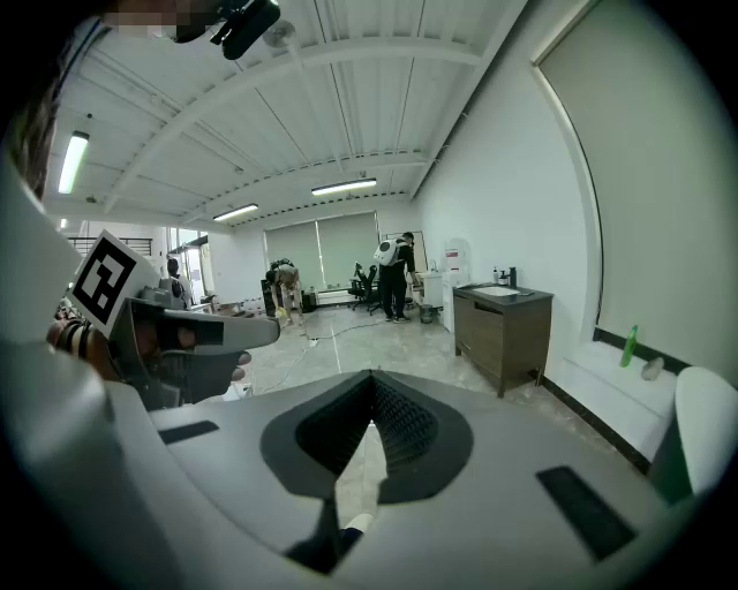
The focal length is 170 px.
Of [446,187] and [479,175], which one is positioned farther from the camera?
[446,187]

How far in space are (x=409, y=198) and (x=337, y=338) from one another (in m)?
4.02

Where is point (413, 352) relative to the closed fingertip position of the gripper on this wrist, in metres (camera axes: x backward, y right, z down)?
(-1.910, 0.535, 0.726)

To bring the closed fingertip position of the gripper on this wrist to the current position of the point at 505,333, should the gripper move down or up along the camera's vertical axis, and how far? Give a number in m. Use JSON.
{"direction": "down", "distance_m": 0.245}

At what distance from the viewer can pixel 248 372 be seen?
177.2 centimetres

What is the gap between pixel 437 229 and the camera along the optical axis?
318.8 cm

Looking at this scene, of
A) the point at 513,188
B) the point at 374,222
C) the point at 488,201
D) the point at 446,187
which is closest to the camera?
the point at 513,188

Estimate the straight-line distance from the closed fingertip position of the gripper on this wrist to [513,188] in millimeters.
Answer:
1849

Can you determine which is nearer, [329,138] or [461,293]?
[461,293]

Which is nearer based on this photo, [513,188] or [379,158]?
[513,188]

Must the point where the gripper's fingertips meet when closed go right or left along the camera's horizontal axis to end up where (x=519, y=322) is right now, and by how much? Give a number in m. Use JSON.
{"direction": "right", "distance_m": 1.014}

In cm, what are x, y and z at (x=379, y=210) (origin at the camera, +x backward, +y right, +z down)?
(-449.3, 26.6, -214.1)

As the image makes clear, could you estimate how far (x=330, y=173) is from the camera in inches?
103.34

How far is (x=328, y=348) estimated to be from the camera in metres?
2.37

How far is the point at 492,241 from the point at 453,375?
1.42m

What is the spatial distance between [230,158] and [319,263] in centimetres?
330.1

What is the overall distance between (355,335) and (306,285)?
2.82m

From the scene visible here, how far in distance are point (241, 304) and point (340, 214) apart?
167.40 inches

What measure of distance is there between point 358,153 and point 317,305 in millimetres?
4027

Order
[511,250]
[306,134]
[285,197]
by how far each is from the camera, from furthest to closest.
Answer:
[285,197]
[306,134]
[511,250]

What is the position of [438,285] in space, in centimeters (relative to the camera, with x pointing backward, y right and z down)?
(-297.7, 122.5, -6.0)

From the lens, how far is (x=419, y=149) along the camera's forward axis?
2.43 metres

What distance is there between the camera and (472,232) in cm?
196.8

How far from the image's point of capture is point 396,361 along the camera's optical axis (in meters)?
1.86

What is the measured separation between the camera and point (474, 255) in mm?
2009

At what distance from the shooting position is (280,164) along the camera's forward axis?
7.680ft

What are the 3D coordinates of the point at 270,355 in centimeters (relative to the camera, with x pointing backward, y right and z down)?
(-224.5, -146.3, 98.4)
